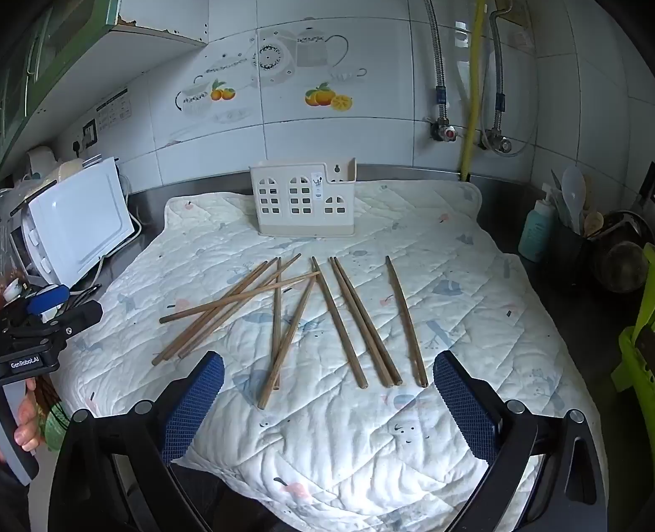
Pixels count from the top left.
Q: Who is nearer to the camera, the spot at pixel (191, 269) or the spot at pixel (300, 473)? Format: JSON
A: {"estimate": "spot at pixel (300, 473)"}
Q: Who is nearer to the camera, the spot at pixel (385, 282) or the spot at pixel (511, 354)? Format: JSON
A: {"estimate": "spot at pixel (511, 354)"}
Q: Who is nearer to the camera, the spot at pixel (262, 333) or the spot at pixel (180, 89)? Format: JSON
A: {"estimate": "spot at pixel (262, 333)"}
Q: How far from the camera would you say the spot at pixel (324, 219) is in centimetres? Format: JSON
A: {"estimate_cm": 47}
